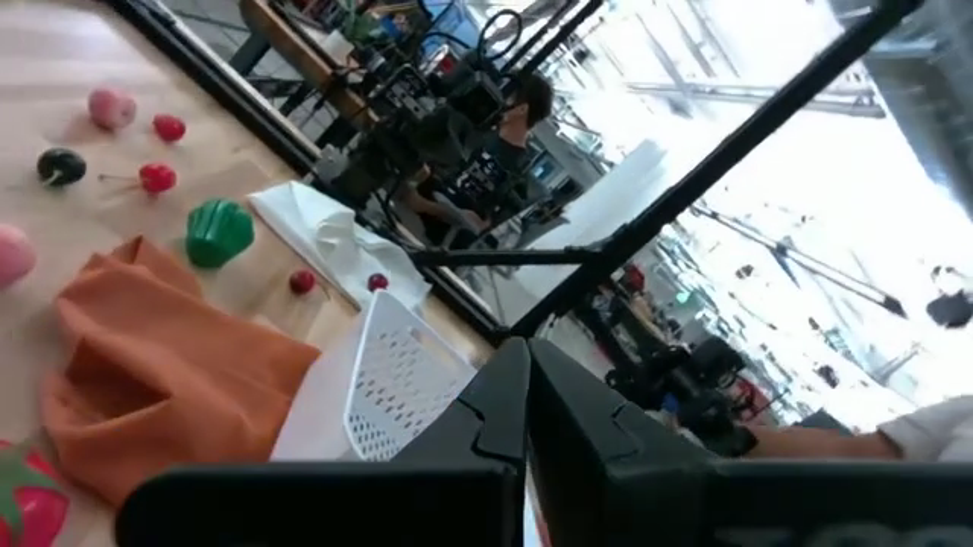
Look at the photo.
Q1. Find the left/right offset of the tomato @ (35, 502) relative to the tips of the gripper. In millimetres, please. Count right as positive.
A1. -155

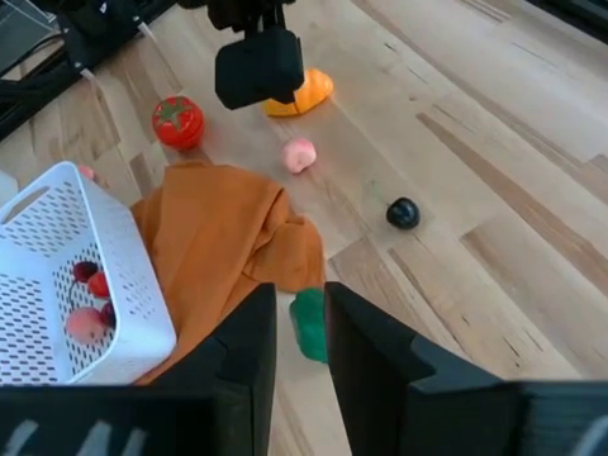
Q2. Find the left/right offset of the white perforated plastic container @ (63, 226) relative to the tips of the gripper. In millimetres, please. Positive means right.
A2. -220

